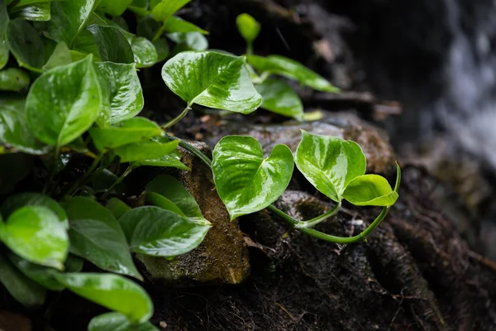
Which is closer to the camera if you compare the wet rock seen at (322, 127) and the plant stem seen at (321, 218)?
Answer:
plant stem
distance from camera to the green leaf seen at (212, 81), in centimetres? No need to be exact. Number only.
Answer:
54
How far back from the lens is the point at (139, 234), in centimetres? No need to be exact. Number only.
Answer:
47
Between the green leaf seen at (212, 81) and the plant stem seen at (321, 218), how far is it, in centimetres? No need to be exact. Number only.
Answer:
13
Estimate the camera's range to the point at (208, 205). I need it in centimetres. No need to be exact. Number only.
Answer:
55
Who's closer to the camera, the point at (54, 239) or the point at (109, 44)?
Answer:
point at (54, 239)
